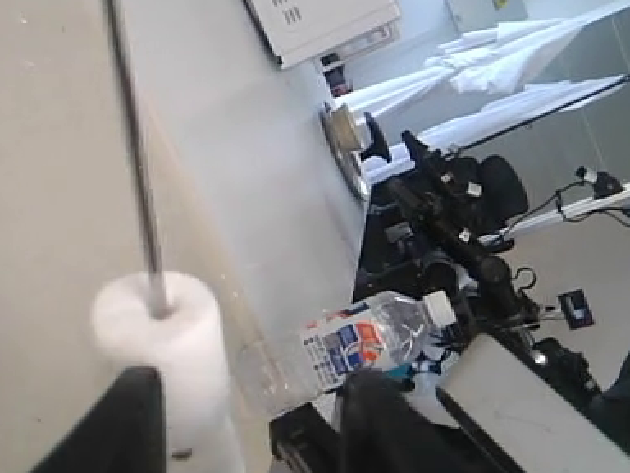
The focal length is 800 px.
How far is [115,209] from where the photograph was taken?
62.6 centimetres

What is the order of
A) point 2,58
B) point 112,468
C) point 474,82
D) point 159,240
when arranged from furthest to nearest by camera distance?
point 474,82 → point 159,240 → point 2,58 → point 112,468

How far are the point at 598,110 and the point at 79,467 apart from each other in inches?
238.32

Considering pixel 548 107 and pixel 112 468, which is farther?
pixel 548 107

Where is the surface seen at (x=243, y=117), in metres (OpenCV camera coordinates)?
(-0.104, -0.173, 1.162)

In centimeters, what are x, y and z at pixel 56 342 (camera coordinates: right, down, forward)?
(-15.4, 6.3, 47.4)

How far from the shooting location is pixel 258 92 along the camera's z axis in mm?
1333

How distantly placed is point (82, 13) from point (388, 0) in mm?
855

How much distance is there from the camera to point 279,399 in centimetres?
73.6

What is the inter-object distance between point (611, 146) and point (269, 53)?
469.8 centimetres

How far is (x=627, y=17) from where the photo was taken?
5.61 metres

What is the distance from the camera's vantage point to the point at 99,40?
73.4cm

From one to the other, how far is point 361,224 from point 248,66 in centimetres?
61.8

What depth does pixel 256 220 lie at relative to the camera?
1006 mm

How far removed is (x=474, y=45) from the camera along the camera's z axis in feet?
12.64

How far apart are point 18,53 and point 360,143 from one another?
1442mm

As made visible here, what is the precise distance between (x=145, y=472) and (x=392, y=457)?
0.103 feet

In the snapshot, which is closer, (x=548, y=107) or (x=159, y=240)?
(x=159, y=240)

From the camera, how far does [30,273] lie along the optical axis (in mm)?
475

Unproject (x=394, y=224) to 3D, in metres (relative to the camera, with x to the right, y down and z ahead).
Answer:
(0.204, -0.032, 2.106)

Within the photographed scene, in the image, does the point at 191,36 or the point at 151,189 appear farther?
the point at 191,36

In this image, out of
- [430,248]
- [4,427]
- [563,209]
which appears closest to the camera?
[4,427]

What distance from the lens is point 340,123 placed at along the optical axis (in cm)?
194.2
